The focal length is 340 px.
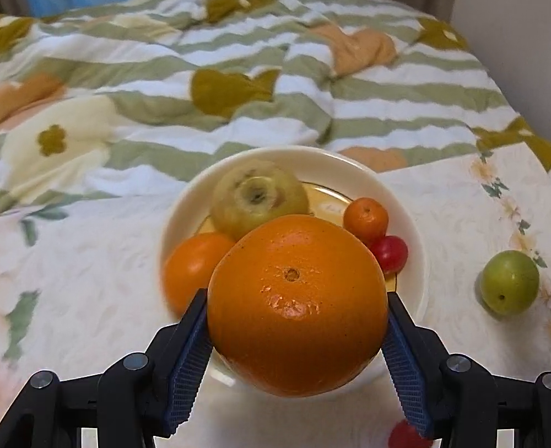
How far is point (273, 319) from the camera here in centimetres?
8.4

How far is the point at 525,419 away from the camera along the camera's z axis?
2.12 inches

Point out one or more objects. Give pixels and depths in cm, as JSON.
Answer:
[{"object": "small mandarin", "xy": [366, 217], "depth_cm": 25.2}, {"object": "bowl", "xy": [400, 212], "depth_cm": 25.9}, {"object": "green plum", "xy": [511, 282], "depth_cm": 21.5}, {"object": "red tomato", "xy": [390, 253], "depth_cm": 23.7}, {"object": "big orange", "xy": [297, 306], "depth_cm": 8.4}, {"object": "yellow apple", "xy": [260, 198], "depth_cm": 22.6}]

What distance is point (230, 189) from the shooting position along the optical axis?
0.744 feet

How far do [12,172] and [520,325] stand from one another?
81.7 centimetres

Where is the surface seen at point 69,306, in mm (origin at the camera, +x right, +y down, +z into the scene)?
(-173, 70, 241)

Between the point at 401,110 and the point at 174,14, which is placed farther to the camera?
the point at 174,14

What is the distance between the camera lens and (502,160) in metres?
0.33

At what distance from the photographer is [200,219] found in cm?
27.3

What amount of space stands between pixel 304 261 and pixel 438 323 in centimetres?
20.6

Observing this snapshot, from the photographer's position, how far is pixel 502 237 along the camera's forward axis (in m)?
0.28

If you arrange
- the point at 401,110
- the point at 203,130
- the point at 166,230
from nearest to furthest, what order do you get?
1. the point at 166,230
2. the point at 203,130
3. the point at 401,110

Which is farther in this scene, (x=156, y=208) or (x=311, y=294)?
(x=156, y=208)

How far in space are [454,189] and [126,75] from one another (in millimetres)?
698

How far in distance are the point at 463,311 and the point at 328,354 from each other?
0.22 meters

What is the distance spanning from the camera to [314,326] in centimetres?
8.3

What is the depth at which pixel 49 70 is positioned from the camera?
23.78 inches

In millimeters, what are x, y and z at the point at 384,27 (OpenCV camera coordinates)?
(296, -548, 797)
